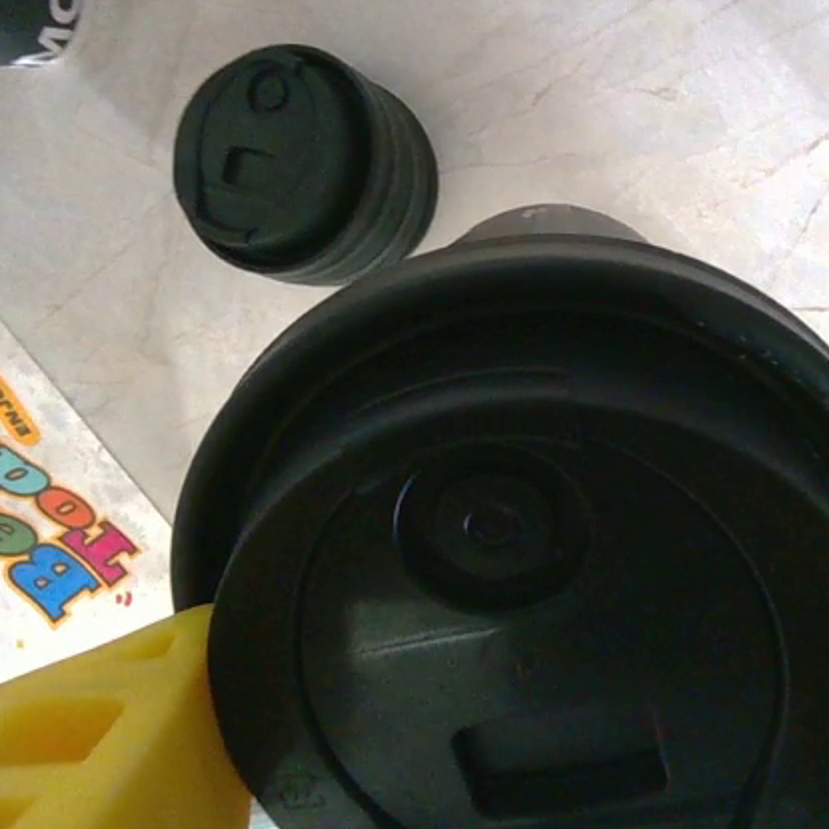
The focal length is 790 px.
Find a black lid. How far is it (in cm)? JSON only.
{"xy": [306, 170], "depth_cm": 27.8}
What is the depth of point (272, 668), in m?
0.079
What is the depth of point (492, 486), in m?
0.076
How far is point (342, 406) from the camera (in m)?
0.078
